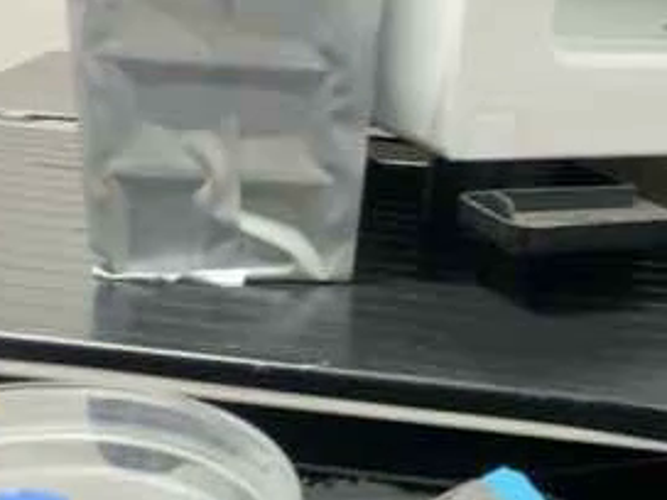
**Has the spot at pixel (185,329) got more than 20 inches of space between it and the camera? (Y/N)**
N

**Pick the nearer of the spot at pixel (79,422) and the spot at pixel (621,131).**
the spot at pixel (79,422)

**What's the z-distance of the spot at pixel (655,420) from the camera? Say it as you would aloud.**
eleven inches

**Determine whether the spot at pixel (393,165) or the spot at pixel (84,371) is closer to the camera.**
the spot at pixel (84,371)

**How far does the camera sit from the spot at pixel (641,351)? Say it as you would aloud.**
twelve inches

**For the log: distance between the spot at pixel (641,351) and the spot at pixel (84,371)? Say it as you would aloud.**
six inches

